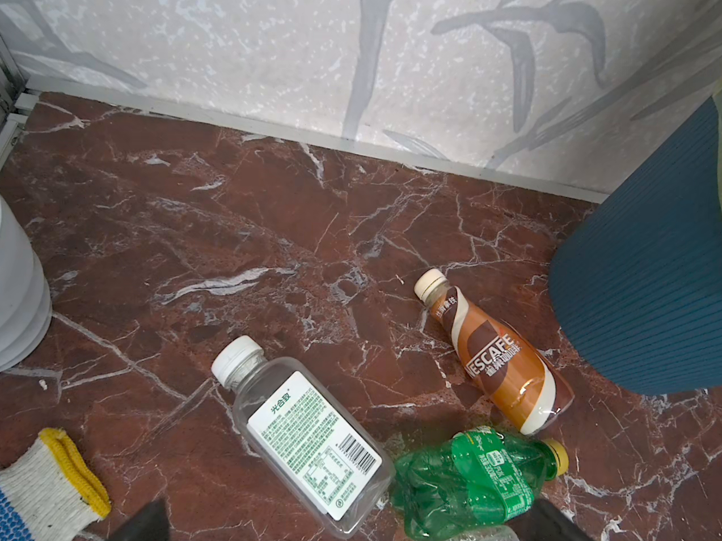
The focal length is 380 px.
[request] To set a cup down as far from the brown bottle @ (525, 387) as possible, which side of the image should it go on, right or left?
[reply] Left
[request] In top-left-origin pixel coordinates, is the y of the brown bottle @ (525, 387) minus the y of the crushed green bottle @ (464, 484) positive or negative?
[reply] Negative
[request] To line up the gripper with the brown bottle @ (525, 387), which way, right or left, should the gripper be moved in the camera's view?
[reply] Right
